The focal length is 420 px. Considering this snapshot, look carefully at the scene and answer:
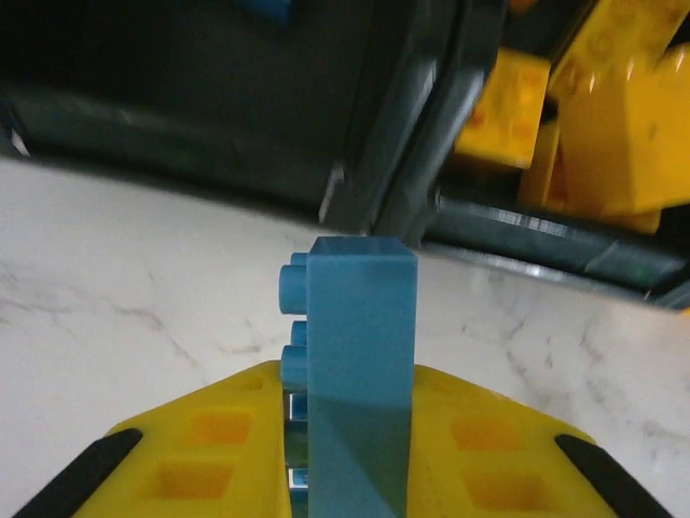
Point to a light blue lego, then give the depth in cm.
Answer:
(358,325), 7.2 cm

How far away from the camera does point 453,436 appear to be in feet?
0.23

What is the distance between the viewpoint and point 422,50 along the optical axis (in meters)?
0.09

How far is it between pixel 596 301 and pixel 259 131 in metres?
0.16

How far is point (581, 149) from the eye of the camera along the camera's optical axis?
0.461 ft

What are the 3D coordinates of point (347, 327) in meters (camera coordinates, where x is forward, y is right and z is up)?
(0.072, 0.001, -0.012)

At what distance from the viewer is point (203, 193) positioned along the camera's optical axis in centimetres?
13.0

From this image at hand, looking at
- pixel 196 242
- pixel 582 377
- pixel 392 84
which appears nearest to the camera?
pixel 392 84

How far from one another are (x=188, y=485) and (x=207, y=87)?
0.457ft

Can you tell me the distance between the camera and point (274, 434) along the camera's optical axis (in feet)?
0.21

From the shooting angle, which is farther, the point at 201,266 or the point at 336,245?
the point at 201,266

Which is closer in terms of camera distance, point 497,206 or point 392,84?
point 392,84

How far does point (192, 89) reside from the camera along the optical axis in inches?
6.14

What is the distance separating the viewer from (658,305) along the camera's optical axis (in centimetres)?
15.2

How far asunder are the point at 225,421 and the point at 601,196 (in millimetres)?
130

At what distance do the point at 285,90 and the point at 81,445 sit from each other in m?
0.15

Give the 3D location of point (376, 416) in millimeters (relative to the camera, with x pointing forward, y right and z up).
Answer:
(74, 6, -28)

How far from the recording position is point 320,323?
0.236 ft
